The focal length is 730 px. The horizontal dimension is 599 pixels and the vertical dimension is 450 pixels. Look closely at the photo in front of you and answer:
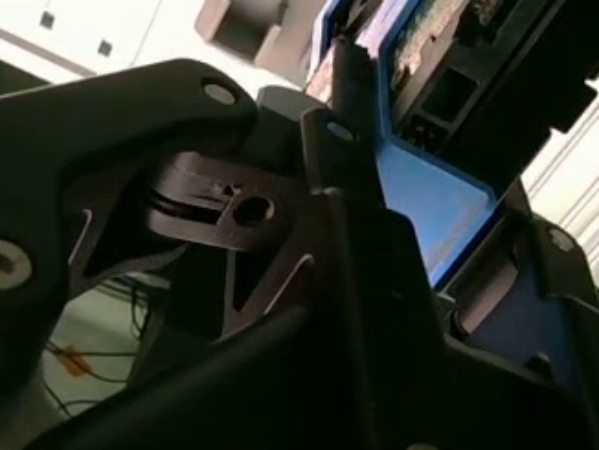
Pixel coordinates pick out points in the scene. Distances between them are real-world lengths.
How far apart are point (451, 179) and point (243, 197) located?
0.042 metres

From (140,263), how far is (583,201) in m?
0.493

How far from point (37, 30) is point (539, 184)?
36.7cm

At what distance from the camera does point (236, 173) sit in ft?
0.349

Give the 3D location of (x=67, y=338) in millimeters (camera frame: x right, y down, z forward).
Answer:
(-486, 237, 1593)

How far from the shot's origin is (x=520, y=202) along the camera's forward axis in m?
0.136

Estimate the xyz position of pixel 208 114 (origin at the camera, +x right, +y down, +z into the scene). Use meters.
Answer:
(-0.013, -0.016, 0.104)

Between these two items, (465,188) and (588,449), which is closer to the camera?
(588,449)

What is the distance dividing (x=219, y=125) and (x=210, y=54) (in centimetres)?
39.7

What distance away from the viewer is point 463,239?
134 mm

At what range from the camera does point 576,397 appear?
89 mm

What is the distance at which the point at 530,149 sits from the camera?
0.432ft

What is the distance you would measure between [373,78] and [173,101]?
0.054m

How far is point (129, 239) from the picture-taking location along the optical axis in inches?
4.10

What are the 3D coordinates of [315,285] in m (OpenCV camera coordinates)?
(0.002, 0.007, 0.090)

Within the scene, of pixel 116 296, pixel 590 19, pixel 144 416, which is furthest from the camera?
pixel 116 296

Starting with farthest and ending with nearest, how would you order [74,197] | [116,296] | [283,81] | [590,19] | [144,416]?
1. [116,296]
2. [283,81]
3. [590,19]
4. [74,197]
5. [144,416]

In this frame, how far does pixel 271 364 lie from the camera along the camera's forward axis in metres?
0.078

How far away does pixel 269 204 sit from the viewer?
0.368 feet

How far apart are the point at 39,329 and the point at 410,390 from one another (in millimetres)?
37

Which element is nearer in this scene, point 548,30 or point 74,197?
point 74,197

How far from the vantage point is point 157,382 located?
0.072 metres
